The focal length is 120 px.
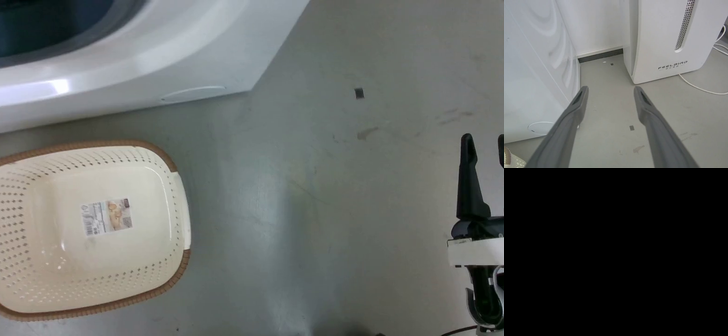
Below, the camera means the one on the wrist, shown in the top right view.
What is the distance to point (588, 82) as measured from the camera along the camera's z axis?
70.3 cm

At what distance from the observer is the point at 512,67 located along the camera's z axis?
0.721ft

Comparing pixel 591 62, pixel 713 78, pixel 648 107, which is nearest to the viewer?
pixel 648 107

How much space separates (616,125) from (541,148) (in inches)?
18.32

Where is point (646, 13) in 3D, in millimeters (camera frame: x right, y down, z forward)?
(93, -219, 354)

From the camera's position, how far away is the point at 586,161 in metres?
0.413

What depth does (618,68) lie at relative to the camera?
29.57 inches

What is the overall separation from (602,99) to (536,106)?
1.051 ft

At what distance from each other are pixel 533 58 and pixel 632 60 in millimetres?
393

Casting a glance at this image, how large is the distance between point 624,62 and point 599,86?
215 millimetres

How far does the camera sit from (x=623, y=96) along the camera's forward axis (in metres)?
0.592

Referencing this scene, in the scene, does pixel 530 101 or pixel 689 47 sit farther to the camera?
pixel 689 47

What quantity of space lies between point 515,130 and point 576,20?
614mm

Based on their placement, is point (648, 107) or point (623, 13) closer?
point (648, 107)

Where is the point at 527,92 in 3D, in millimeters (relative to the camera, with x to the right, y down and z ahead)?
(-223, 22, 273)

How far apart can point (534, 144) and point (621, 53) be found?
73.2cm

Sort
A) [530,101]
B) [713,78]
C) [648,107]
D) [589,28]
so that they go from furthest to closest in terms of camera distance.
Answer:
[589,28], [713,78], [530,101], [648,107]

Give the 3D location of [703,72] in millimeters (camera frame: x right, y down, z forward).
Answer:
(470, -59, 632)

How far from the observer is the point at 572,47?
2.412 feet

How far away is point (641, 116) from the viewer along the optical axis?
0.301 ft

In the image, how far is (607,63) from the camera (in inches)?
31.96

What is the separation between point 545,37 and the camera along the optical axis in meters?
0.345

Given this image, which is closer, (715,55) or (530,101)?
(530,101)
